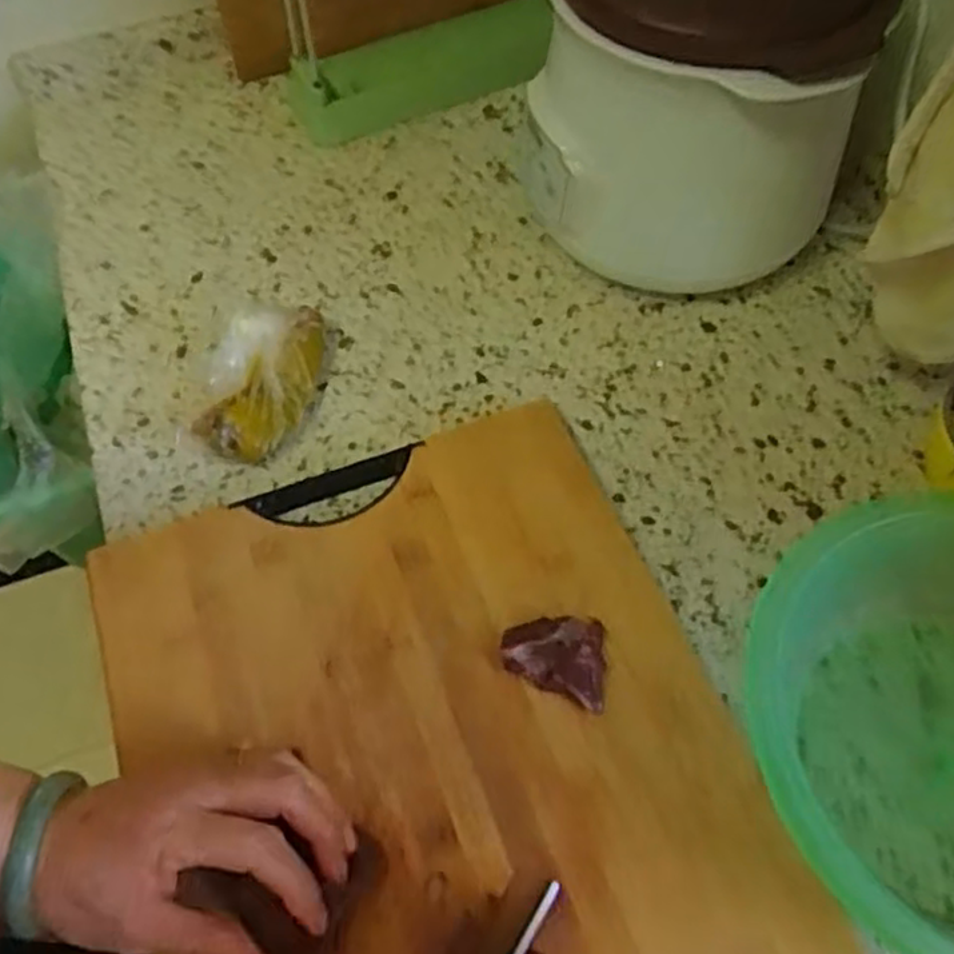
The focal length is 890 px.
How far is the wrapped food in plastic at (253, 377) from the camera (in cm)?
58.2
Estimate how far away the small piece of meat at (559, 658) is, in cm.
45.0
